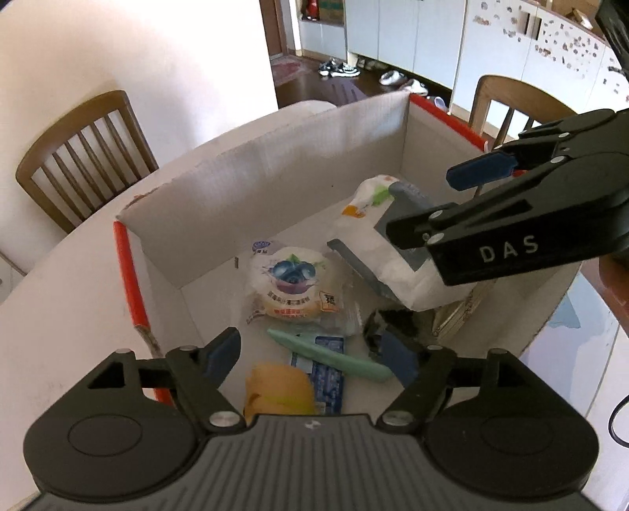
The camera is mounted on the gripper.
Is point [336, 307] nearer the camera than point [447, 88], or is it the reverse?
Point [336, 307]
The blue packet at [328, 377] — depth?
7.8 inches
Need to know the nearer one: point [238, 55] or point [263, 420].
Point [263, 420]
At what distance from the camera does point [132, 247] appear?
6.8 inches
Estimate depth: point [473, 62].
48.8 inches
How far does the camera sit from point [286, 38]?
87.4 inches
